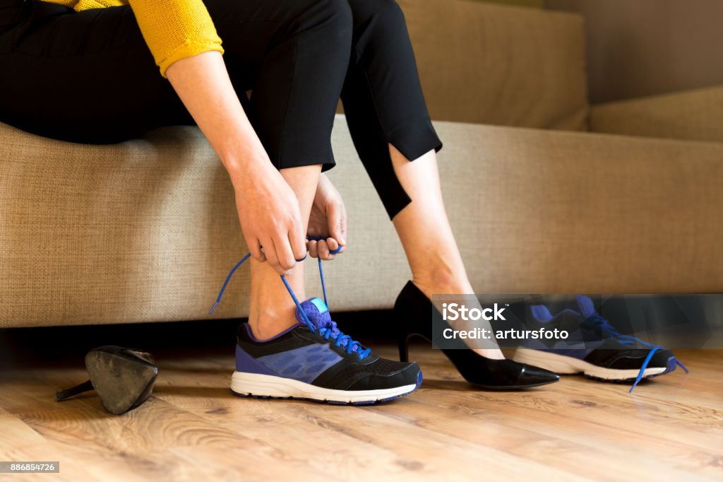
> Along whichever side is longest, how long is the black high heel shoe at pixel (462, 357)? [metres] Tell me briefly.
Roughly 0.2 m at its longest.
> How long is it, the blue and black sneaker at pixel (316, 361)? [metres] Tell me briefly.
It measures roughly 0.3 m.
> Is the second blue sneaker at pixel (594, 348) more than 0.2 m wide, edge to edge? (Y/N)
N
